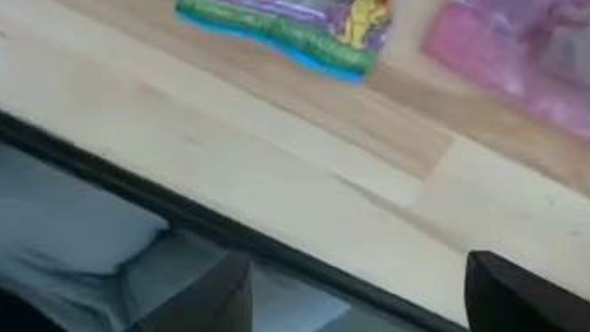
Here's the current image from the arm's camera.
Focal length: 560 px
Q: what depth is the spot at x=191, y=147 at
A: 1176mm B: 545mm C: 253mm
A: C
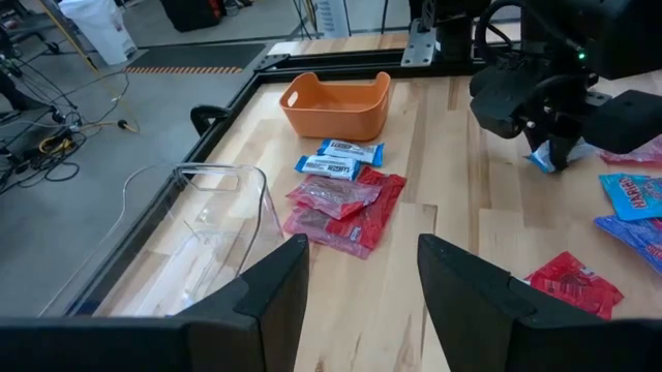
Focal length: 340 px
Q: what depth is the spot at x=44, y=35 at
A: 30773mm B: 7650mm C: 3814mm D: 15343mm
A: C
